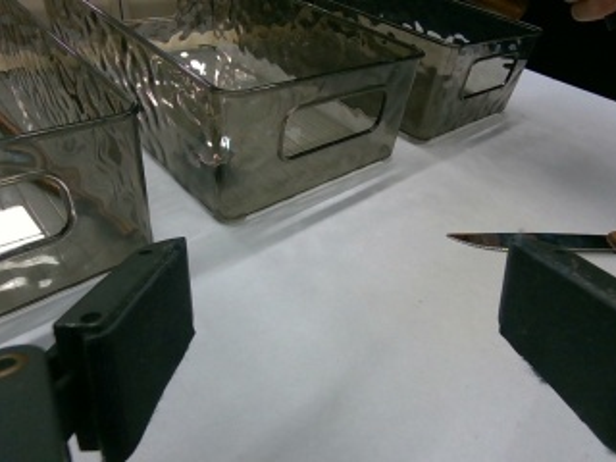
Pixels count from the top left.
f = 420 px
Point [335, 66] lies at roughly 325 millimetres from the camera.
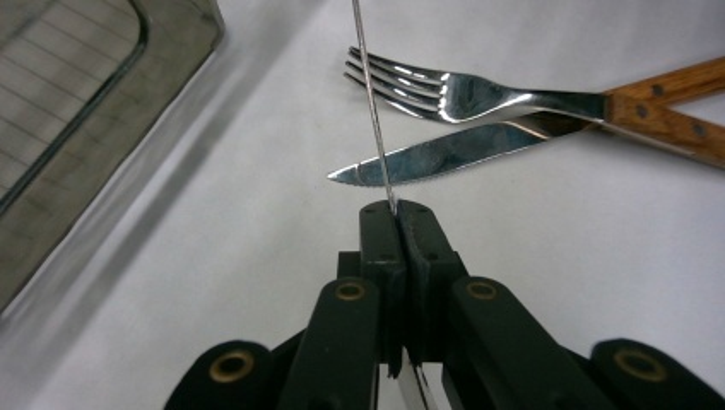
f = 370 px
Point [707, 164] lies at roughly 160 millimetres from the camera.
